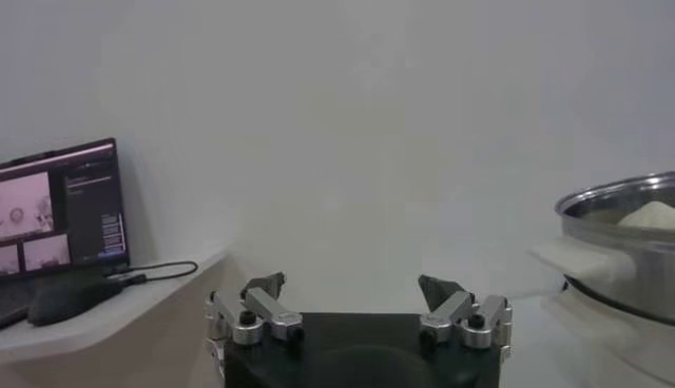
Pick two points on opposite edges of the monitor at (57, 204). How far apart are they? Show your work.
Physical span ≈ 23.4 cm
Endpoints: (51, 151), (65, 269)
Apparent span = sqrt((65 - 51)^2 + (269 - 151)^2) = 119 px
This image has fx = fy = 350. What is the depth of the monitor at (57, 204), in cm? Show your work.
Depth = focal length * physical span / apparent span = 350 * 23.4 / 119 = 68.8 cm
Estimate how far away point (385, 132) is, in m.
0.633
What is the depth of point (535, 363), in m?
0.459
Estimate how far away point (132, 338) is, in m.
0.731
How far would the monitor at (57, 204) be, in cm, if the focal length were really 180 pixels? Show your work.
Depth = focal length * physical span / apparent span = 180 * 23.4 / 119 = 35.4 cm
